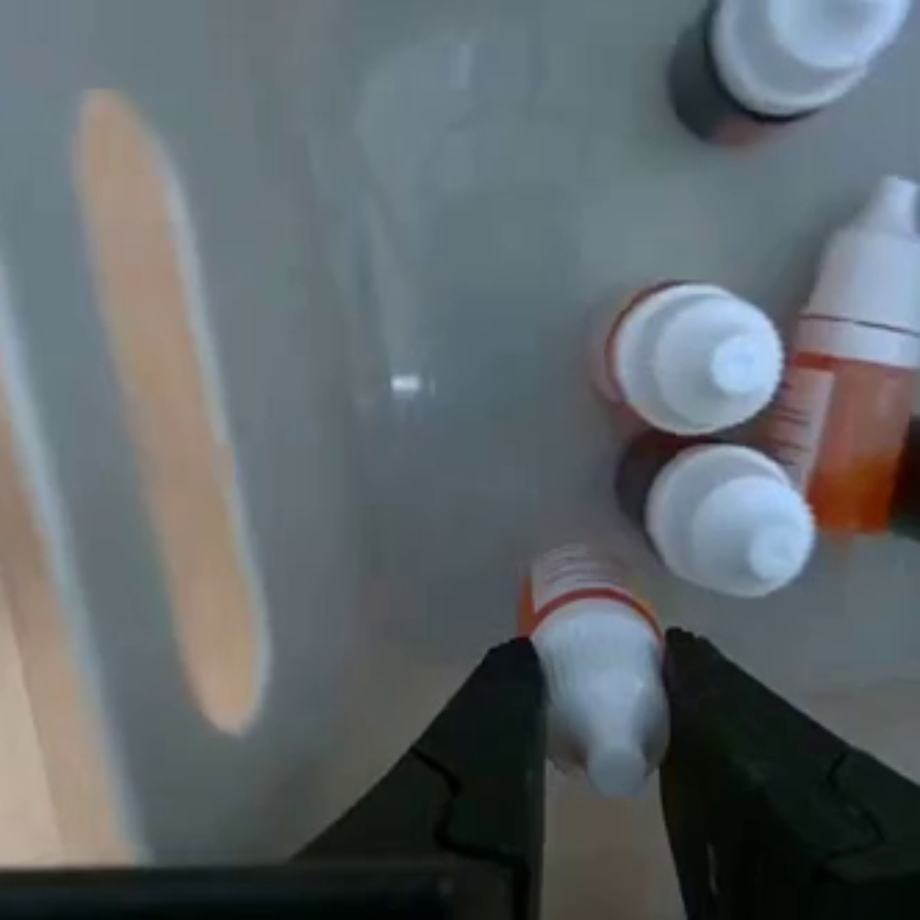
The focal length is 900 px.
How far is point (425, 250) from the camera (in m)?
0.14
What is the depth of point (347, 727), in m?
0.15
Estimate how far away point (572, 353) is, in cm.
13.8
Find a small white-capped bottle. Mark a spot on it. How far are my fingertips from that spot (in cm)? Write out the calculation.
Where the fingertips would meet: pixel (589, 665), depth ≈ 11.0 cm
Small white-capped bottle: pixel (694, 342), depth ≈ 9.9 cm
Ahead = object depth − fingertip depth = 9.9 − 11.0 = -1.1 cm
Right of the fingertips ≈ 1.1 cm
Down from the fingertips ≈ -3.7 cm
Straight-line distance = √(ahead² + right² + down²) = √((-1.1)² + 1.1² + (-3.7)²) = 4.0 cm
